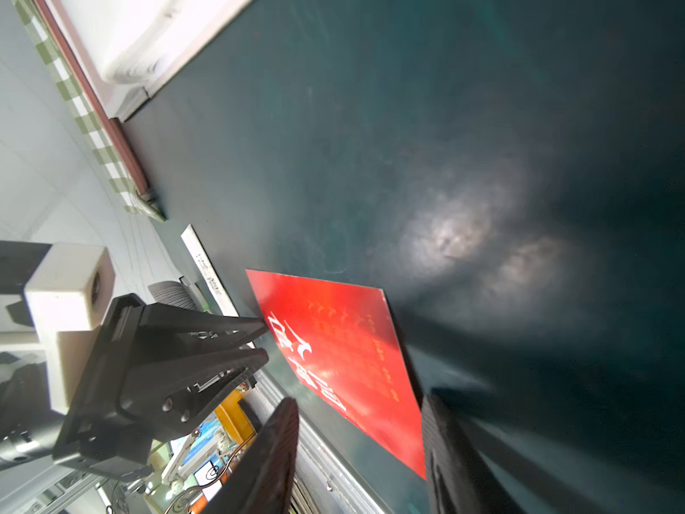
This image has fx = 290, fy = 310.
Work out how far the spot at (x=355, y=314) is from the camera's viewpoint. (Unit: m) ~0.117 metres
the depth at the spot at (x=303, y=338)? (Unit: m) ~0.179 metres
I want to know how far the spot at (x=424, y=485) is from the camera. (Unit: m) ~0.137 metres
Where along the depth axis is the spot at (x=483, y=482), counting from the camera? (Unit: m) ~0.062 metres
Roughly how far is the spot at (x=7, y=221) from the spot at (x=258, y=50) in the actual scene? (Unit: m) ~0.756 metres
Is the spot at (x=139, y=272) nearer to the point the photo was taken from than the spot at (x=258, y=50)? no
